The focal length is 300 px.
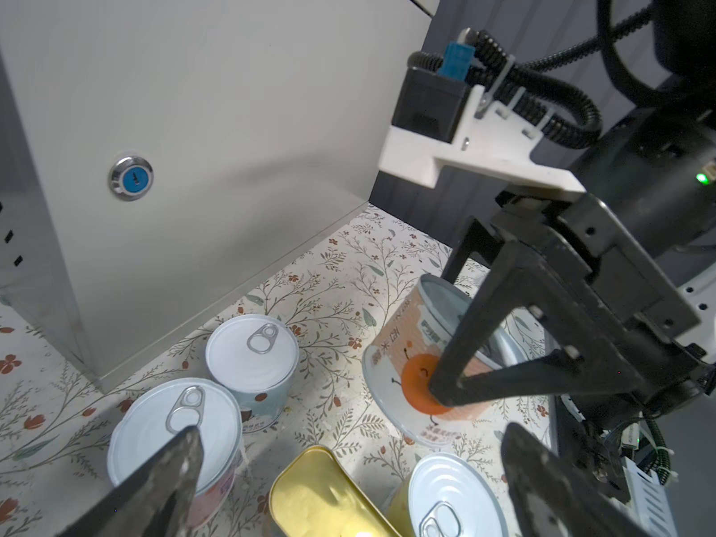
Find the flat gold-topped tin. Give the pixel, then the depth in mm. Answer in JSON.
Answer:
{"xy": [320, 492], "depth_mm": 203}

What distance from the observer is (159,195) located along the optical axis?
214 mm

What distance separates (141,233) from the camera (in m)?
0.216

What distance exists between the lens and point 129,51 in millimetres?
161

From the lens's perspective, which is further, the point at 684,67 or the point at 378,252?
the point at 378,252

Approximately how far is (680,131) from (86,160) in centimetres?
28.2

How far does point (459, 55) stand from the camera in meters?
0.140

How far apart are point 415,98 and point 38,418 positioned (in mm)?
332

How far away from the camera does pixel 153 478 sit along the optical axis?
0.071m

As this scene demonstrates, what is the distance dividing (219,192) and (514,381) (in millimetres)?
259

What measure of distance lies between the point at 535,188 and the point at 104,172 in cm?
23.6

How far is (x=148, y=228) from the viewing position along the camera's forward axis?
0.720ft

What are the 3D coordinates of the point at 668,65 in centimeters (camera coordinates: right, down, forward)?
(11.8, -7.3, 11.8)

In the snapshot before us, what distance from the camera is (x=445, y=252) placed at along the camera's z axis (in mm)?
633

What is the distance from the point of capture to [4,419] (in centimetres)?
21.3

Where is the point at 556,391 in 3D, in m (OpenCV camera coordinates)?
(0.083, 0.048, 0.129)

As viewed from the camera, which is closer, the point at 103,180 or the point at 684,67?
the point at 684,67
